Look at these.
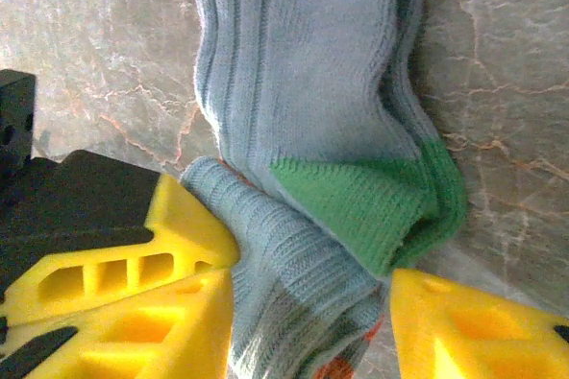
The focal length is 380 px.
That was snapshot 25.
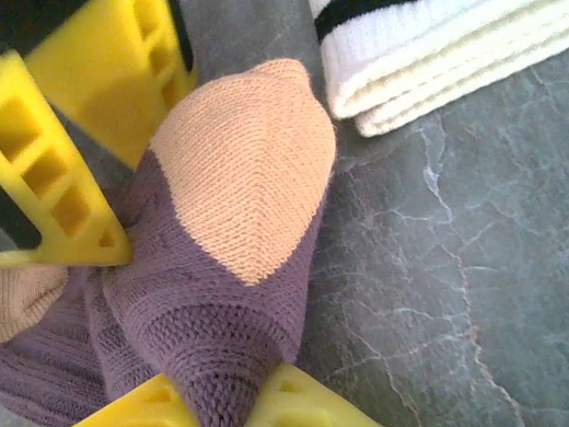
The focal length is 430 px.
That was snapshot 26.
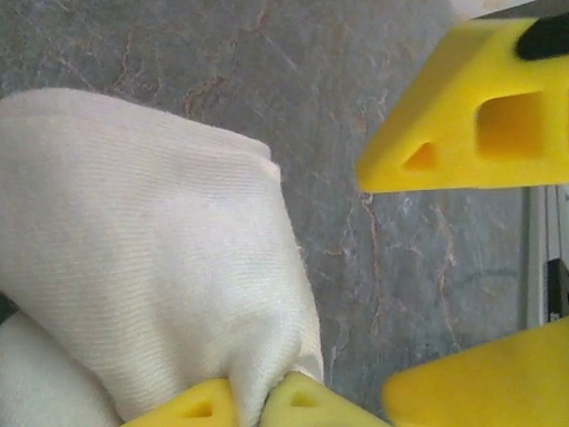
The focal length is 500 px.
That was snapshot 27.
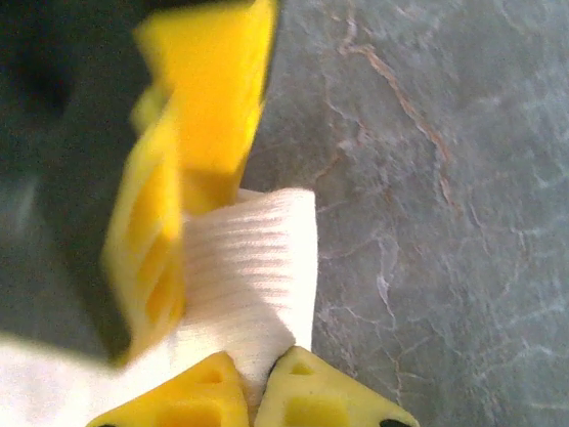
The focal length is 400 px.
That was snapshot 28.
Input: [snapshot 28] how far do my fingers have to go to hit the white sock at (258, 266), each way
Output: Go 0.1 centimetres left, 1.9 centimetres up and 1.7 centimetres forward.
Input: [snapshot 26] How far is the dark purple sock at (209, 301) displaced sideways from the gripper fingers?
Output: I'd say 0.4 centimetres left.
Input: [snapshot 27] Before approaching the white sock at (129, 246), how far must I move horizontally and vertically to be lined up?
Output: About 2.2 centimetres left and 3.0 centimetres up.
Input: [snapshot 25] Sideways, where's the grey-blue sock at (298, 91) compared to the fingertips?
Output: Best guess: 0.4 centimetres left.
